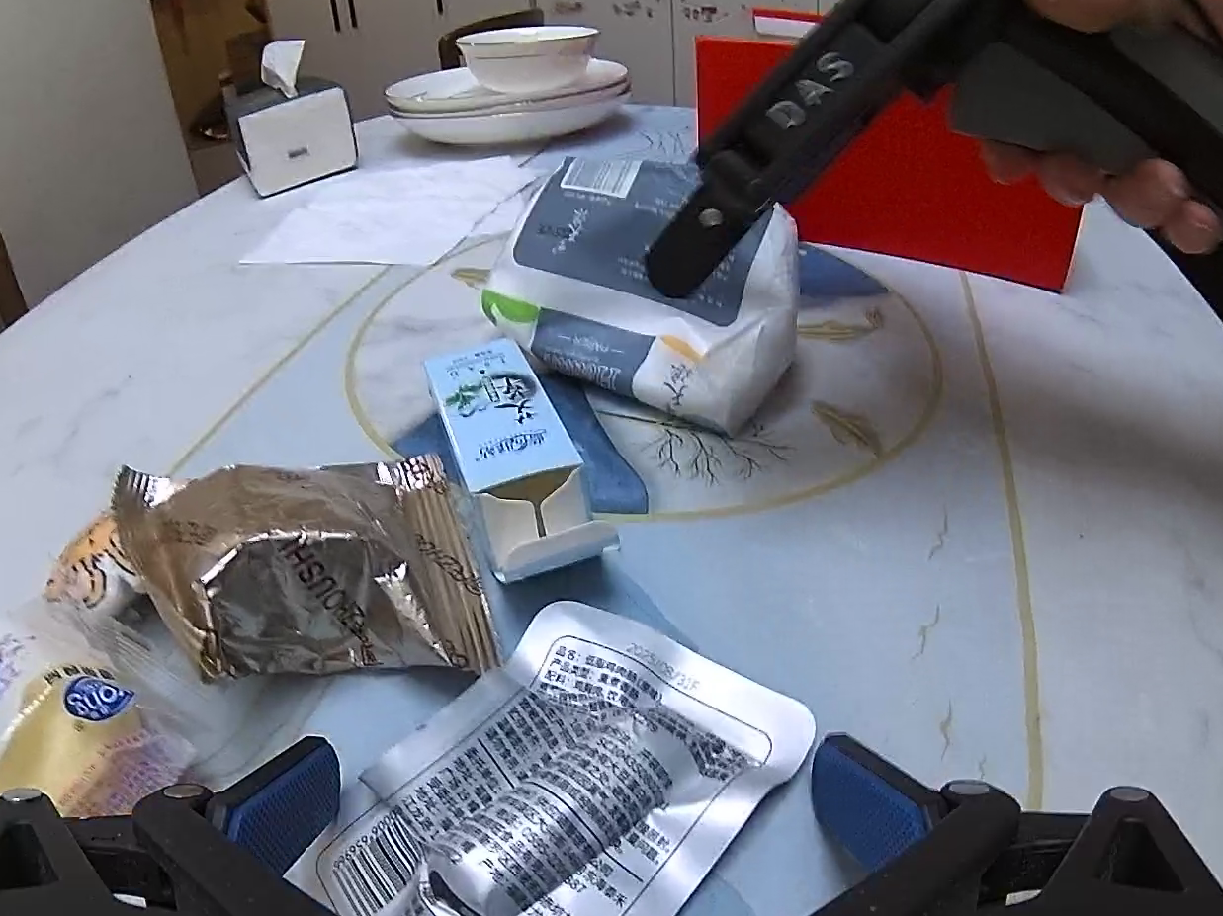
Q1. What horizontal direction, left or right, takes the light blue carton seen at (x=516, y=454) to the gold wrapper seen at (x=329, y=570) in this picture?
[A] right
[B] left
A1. [B]

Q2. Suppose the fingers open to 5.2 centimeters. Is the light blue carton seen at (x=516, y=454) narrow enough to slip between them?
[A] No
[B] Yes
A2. [B]

